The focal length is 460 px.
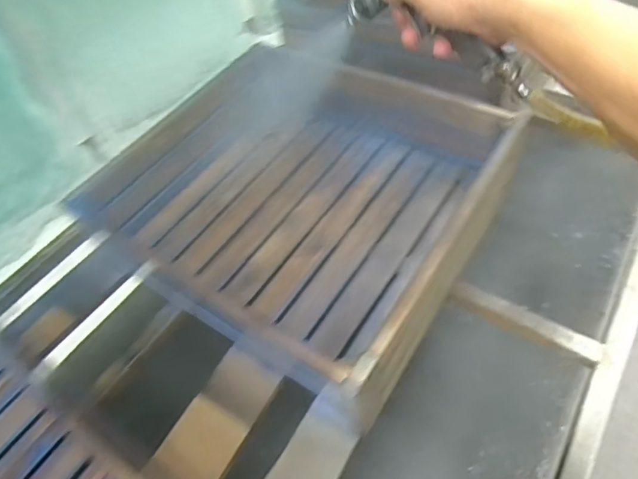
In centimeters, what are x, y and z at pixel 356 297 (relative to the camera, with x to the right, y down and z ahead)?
(5.9, 9.0, 70.9)

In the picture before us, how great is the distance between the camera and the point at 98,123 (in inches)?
78.25

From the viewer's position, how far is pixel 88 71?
1.89 meters

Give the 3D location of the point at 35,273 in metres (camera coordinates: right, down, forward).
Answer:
(-0.509, 0.061, 0.844)

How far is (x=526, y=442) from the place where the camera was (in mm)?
873

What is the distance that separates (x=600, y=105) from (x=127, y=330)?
107.5 cm

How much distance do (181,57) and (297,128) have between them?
1.58 metres

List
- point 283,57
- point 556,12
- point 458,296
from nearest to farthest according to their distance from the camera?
point 556,12
point 458,296
point 283,57

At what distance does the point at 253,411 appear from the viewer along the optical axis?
2.157 feet

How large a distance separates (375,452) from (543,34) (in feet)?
2.59

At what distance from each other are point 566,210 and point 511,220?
0.609 feet

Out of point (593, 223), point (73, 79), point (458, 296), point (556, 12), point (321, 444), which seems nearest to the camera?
point (556, 12)

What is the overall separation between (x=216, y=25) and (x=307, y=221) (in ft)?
6.09

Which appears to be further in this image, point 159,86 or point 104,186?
point 159,86

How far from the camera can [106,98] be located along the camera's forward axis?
1.99 m

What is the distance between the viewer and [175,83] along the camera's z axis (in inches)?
89.42

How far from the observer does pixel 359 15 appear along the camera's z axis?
445 millimetres

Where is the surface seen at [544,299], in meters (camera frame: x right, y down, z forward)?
(0.506, 0.136, 1.004)

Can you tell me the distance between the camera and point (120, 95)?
6.755ft

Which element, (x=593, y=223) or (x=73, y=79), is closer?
(x=593, y=223)

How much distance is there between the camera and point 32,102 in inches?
67.14

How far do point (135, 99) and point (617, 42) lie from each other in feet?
7.12

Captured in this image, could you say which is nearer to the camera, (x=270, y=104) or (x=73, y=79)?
(x=270, y=104)
